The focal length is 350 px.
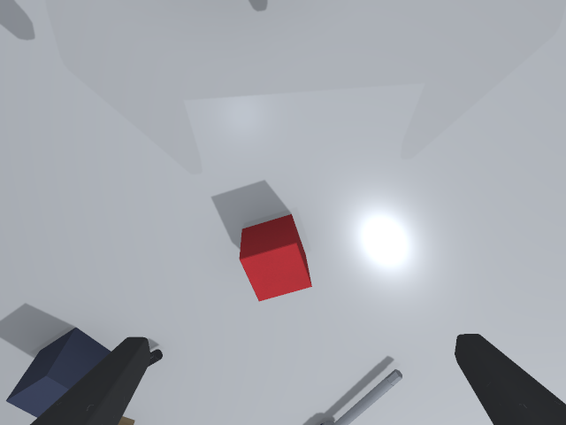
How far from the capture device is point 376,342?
0.265 metres

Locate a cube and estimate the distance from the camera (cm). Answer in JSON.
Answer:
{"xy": [274, 258], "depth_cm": 18.3}

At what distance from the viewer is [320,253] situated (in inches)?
8.77

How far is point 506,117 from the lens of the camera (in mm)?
187

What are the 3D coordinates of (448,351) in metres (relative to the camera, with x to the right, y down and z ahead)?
(0.132, 0.110, 0.275)

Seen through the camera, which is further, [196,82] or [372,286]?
[372,286]

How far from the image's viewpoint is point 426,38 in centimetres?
16.6

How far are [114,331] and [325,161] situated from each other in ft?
0.622

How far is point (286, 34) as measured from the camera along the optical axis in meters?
0.162

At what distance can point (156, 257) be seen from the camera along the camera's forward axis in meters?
0.217

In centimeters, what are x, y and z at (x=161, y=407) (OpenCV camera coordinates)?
(-10.2, 16.3, 28.9)

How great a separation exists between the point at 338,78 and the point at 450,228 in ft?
0.394

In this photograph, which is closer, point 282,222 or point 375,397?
point 282,222

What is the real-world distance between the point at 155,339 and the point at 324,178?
6.68 inches

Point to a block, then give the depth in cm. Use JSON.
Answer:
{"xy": [56, 371], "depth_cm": 21.3}

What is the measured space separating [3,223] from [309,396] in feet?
0.835

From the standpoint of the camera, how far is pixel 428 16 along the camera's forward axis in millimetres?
162

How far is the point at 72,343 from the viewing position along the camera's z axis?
232 mm

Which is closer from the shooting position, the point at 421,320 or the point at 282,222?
the point at 282,222
